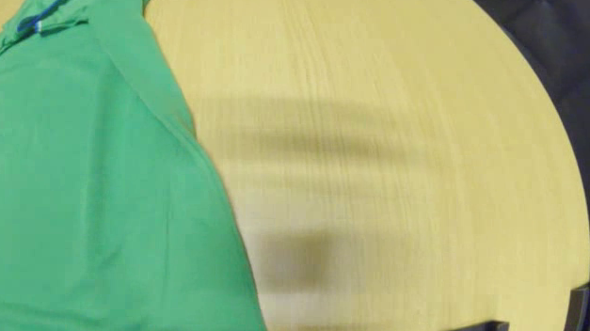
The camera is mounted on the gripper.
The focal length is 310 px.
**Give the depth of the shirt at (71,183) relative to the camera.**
5.9 in.

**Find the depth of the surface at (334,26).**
9.4 in.

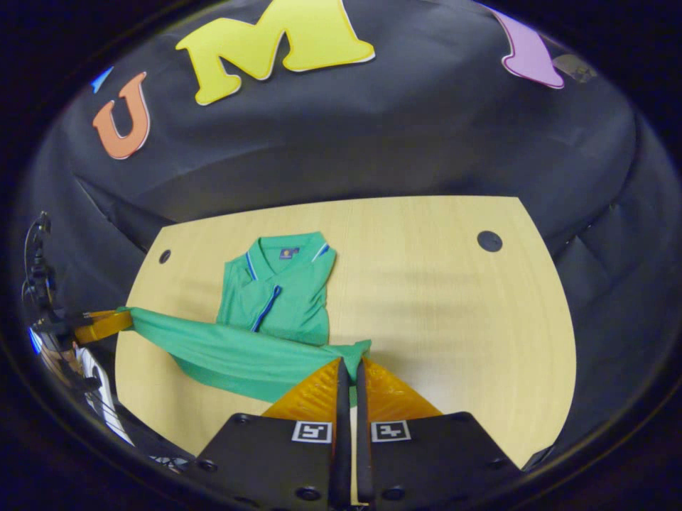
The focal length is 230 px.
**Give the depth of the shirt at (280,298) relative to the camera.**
15.0 in.

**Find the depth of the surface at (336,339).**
12.8 in.

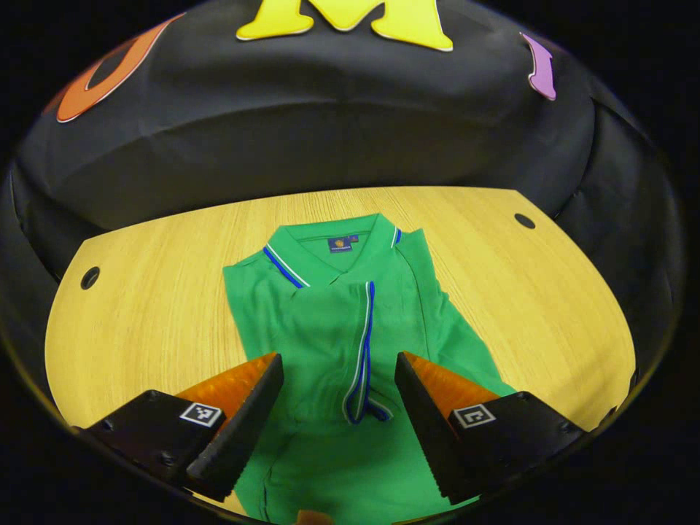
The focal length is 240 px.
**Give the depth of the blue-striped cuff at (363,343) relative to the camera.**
7.6 in.

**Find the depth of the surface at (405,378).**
4.7 in.

